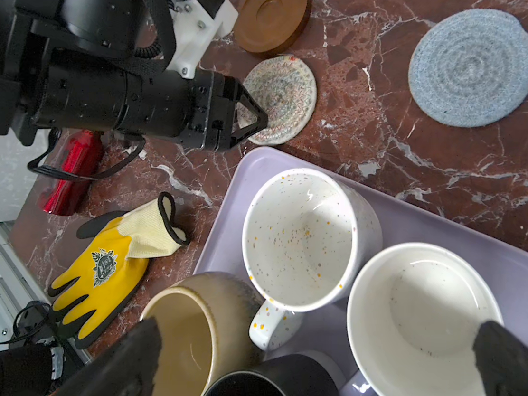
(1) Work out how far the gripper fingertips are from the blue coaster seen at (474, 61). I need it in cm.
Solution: 28
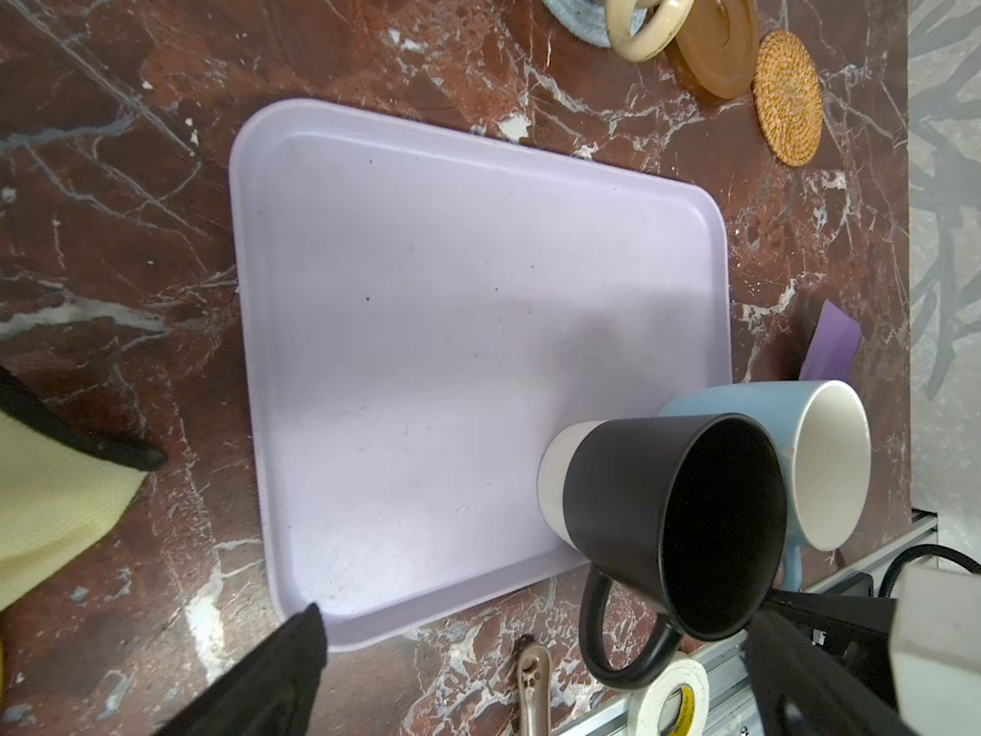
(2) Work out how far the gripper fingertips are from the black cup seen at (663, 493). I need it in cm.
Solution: 9
